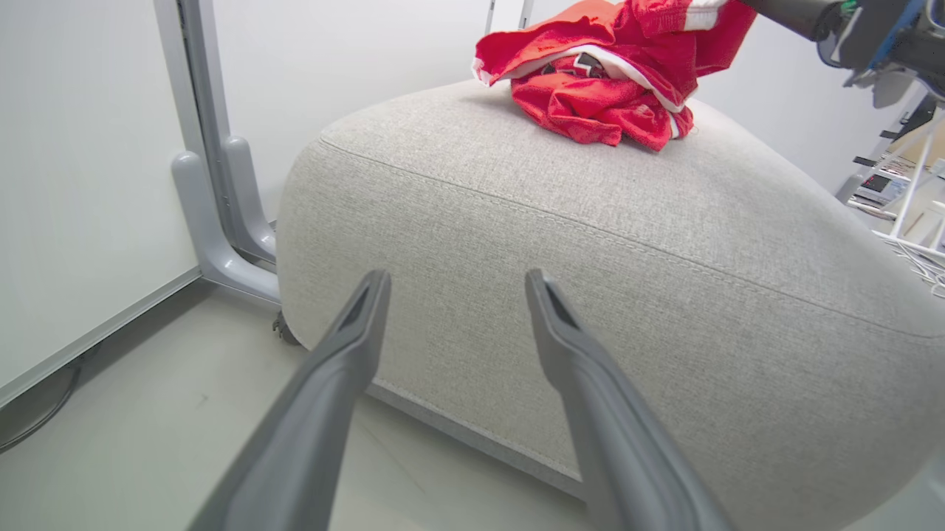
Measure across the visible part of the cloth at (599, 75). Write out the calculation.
Real size ≈ 20.5 cm
Opposite edges: (475, 75), (701, 75)
Apparent size = 701 - 475 = 226 px
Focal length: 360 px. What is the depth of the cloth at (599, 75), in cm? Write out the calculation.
Distance from the camera = focal length · real size / apparent size = 360 · 20.5 / 226 = 32.7 cm
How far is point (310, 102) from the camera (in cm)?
62.5
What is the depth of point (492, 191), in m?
0.261
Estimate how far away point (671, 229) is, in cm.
23.7
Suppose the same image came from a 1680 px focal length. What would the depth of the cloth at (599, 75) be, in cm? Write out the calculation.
Distance from the camera = focal length · real size / apparent size = 1680 · 20.5 / 226 = 152.4 cm
